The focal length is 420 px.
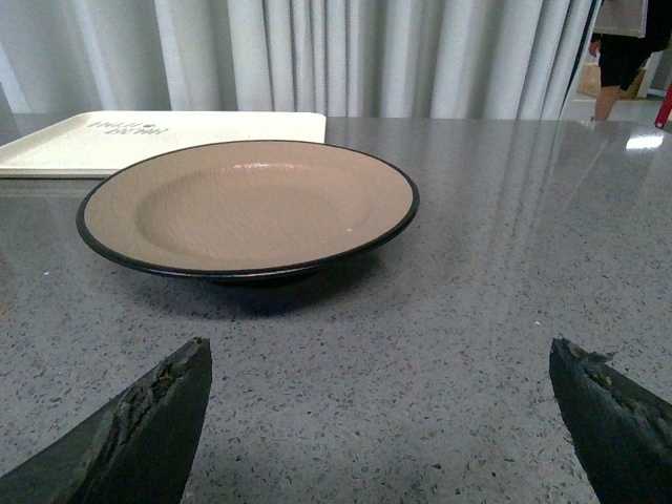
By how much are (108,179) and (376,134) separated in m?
0.397

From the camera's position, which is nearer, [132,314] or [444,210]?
[132,314]

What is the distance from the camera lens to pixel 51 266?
0.294m

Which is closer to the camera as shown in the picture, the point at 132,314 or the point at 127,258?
the point at 127,258

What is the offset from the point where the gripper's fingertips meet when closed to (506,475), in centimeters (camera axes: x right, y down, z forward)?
(6.0, 6.4, 6.4)

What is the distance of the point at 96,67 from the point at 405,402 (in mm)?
741

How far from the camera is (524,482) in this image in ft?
0.530

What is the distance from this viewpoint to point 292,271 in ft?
0.673

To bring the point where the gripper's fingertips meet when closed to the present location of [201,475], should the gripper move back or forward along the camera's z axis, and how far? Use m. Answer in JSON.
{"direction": "forward", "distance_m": 0.063}

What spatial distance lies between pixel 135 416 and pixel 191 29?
71.1 cm

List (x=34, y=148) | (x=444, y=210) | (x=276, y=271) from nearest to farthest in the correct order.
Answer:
(x=276, y=271) < (x=444, y=210) < (x=34, y=148)

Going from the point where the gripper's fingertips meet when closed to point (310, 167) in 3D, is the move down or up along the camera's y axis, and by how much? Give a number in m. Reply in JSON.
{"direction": "up", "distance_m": 0.100}

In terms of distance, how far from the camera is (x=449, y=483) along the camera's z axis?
0.161 meters

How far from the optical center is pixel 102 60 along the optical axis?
2.165 feet

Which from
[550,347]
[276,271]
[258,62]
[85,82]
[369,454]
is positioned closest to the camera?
[369,454]

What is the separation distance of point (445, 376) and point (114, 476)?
171mm

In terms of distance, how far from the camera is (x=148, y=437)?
0.073 m

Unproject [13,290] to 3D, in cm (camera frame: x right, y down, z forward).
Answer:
(-21.0, 2.2, 26.9)

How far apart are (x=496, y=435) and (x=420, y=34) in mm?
648

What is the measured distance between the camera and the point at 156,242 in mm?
265

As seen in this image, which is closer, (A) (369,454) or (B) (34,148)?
(A) (369,454)

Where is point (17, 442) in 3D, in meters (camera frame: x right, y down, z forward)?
(-0.134, 0.078, 0.175)

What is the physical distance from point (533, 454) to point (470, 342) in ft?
0.225

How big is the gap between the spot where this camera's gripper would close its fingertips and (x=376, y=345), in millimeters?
130

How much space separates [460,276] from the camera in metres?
0.288

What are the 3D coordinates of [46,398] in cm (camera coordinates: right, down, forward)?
(-13.6, 6.6, 19.4)

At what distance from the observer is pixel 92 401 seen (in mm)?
193
